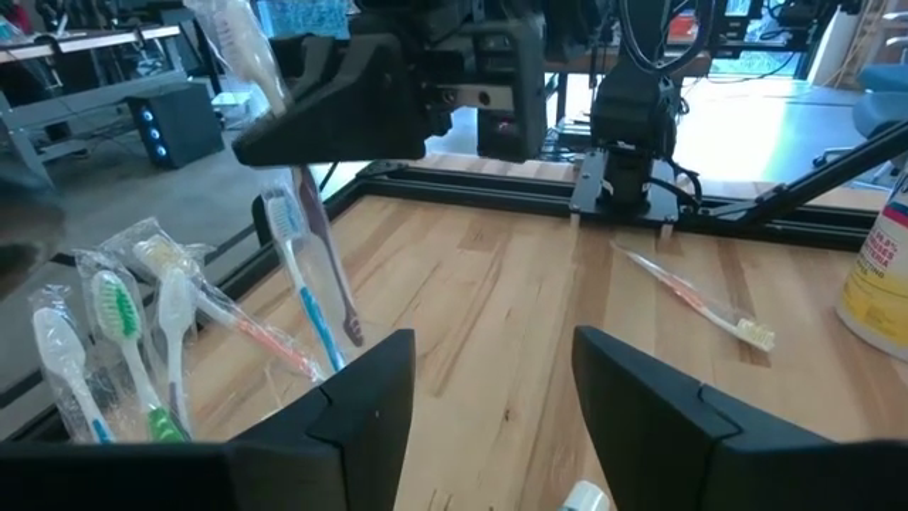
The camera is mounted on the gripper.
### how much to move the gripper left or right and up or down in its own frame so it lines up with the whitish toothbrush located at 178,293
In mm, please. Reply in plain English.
Aligning the claw with the whitish toothbrush located at 178,293 in the gripper's own frame takes 145 millimeters left and 35 millimeters down.

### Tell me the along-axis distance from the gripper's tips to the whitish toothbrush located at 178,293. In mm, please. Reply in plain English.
Measured along the approach axis, the fingertips are short of the whitish toothbrush located at 178,293 by 104 millimeters.

